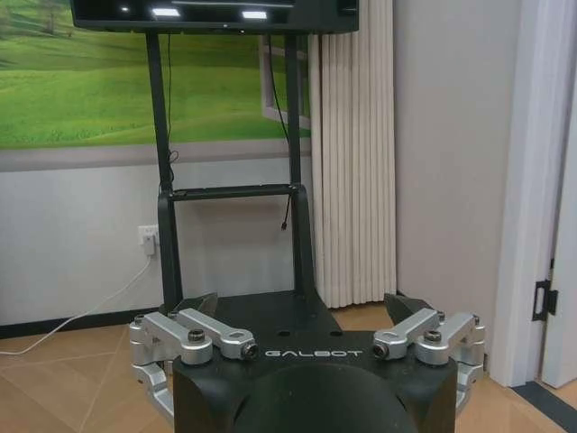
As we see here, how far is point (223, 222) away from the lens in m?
1.57

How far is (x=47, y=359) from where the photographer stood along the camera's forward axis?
1.35 meters

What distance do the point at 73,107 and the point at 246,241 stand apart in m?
0.88

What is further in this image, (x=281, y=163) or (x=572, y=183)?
(x=281, y=163)

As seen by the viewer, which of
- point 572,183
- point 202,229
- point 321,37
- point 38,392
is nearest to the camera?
point 572,183

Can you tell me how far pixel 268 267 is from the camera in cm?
166.0

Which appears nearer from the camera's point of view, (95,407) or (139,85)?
(95,407)

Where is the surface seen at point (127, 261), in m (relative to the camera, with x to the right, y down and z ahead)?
(-0.678, 0.184, 1.512)

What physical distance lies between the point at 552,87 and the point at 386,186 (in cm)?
71.3

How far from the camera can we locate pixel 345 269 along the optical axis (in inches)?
62.40

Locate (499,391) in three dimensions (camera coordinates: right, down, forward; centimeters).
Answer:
(65.0, 52.5, 105.2)

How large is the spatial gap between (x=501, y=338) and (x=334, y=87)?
3.530ft

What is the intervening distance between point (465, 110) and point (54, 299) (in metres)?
1.74

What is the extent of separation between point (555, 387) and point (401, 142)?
1.00 m

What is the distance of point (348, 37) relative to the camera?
1.41m

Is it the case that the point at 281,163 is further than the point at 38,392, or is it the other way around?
the point at 281,163

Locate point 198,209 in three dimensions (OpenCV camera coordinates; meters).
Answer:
(-0.375, -0.038, 1.539)

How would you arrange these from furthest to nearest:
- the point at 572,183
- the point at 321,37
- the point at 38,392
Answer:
the point at 321,37, the point at 38,392, the point at 572,183

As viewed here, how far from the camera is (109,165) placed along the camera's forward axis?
142.5 cm

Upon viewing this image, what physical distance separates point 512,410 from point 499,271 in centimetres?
38.6

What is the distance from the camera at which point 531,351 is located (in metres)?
1.08

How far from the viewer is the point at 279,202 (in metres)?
1.61

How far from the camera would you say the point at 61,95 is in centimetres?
133.9
